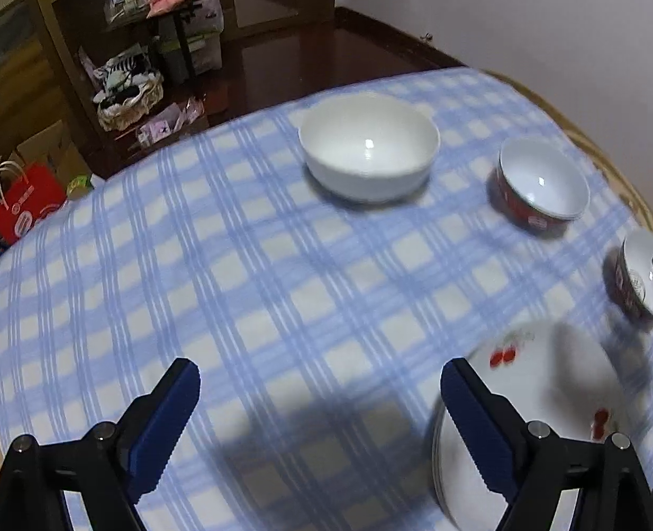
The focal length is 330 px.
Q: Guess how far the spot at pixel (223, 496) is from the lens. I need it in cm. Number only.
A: 18.9
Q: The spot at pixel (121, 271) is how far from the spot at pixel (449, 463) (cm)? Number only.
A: 33.8
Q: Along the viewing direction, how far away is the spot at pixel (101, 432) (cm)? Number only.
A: 6.1
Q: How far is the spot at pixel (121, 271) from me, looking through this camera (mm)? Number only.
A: 286
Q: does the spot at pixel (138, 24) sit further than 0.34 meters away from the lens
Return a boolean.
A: true
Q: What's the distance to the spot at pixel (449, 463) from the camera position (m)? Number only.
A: 0.187
